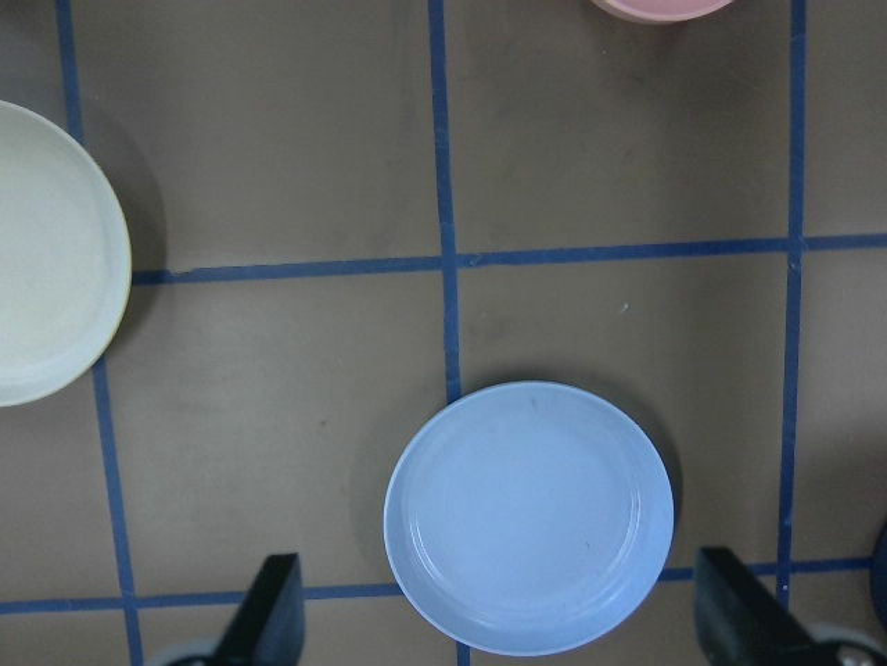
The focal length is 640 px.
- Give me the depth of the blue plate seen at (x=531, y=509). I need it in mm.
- about 466 mm
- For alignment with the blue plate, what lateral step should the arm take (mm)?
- right by 49 mm
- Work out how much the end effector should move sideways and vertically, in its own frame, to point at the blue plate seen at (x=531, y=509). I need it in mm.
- right by 49 mm / down by 103 mm
